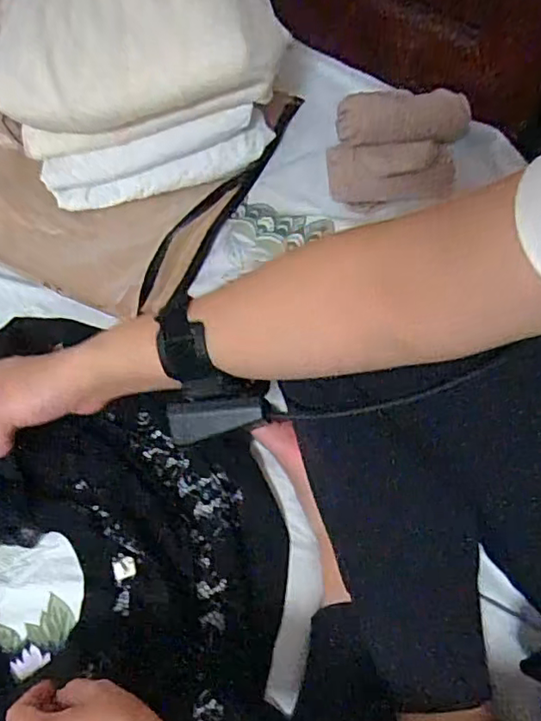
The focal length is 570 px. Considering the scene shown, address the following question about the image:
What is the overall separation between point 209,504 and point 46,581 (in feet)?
0.507

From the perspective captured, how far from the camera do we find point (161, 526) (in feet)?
1.536

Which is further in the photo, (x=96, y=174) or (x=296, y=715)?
(x=96, y=174)

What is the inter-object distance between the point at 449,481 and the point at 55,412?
0.303 metres

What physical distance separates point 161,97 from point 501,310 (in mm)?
388

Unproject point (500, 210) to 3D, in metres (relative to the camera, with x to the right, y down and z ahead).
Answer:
(0.108, -0.067, 0.303)

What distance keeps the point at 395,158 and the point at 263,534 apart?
38.2 centimetres

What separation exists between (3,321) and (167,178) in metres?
0.223

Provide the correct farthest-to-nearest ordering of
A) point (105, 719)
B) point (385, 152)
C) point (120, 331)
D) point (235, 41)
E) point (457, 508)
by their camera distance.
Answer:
point (385, 152) > point (235, 41) > point (457, 508) > point (120, 331) > point (105, 719)

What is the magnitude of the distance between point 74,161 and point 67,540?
0.380 m

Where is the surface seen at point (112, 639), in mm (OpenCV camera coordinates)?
(-132, 234, 428)

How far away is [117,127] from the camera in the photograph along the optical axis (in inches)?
22.72

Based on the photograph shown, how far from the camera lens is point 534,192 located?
0.871 ft

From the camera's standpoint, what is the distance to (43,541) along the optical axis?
0.459 meters

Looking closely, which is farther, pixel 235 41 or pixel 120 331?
pixel 235 41

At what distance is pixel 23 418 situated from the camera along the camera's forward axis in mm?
391

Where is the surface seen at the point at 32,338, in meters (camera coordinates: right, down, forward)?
(-0.235, -0.017, 0.547)

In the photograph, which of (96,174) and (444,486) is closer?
(444,486)

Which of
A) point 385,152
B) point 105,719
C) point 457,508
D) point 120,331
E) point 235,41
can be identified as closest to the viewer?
point 105,719

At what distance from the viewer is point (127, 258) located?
57.7cm

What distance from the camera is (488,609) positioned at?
45.4cm

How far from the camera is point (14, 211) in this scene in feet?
2.025

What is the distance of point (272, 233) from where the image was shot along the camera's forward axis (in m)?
0.615
